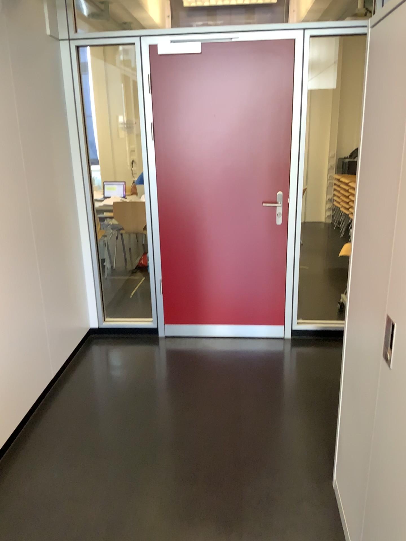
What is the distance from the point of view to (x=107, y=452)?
2.29 m

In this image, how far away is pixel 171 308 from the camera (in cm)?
347

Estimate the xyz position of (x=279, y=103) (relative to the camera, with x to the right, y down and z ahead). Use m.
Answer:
(0.51, -1.06, 2.97)

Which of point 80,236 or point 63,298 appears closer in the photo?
point 63,298

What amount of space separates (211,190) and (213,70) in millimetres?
786

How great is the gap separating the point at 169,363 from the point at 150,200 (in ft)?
3.83

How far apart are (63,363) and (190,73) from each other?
6.93 feet

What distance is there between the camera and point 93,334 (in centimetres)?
360

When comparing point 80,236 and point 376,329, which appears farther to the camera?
point 80,236

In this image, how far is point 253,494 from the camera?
2.00m

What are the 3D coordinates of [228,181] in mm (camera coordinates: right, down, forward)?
(184, -580, 3148)

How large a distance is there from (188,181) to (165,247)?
0.51 m

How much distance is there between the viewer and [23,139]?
2.47 meters

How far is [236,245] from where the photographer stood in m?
3.27

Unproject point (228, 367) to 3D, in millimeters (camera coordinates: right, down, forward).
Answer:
(180, 707, 3080)

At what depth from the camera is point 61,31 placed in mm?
2857

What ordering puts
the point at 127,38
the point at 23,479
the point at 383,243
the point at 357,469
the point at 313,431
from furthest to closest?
the point at 127,38 > the point at 313,431 > the point at 23,479 > the point at 357,469 > the point at 383,243

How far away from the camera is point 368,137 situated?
1393mm

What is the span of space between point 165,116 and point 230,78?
1.64 feet

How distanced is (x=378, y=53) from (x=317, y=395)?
2.01m

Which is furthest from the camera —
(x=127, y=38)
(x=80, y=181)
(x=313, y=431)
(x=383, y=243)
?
(x=80, y=181)

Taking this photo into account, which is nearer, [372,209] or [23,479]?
[372,209]

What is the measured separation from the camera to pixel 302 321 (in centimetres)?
369
